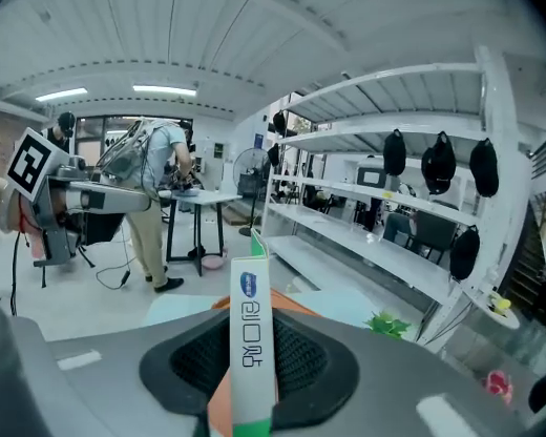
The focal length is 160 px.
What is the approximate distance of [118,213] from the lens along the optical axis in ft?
0.529

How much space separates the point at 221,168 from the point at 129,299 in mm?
4194

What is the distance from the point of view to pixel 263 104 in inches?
128.76

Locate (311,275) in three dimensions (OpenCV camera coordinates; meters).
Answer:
(0.375, 0.543, 1.463)

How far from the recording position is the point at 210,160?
421.6cm

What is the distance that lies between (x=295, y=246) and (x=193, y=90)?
3319mm

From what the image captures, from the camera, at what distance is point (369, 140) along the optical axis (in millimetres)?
1195

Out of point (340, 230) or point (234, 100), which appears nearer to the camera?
point (340, 230)

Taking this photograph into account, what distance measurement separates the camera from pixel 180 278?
48.04 inches

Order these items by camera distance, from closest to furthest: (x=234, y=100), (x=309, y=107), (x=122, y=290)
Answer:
(x=122, y=290)
(x=309, y=107)
(x=234, y=100)

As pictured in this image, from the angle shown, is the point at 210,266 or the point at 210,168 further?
the point at 210,168

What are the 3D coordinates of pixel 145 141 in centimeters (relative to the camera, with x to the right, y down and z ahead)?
(-75.3, -48.6, 73.0)

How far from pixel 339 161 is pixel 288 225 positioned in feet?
20.377

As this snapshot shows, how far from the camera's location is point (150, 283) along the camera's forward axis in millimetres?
1108

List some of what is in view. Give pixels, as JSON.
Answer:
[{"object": "small package", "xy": [253, 356]}]

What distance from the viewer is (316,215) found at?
1821mm

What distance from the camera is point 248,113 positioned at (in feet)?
12.665

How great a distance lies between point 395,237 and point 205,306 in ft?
7.039
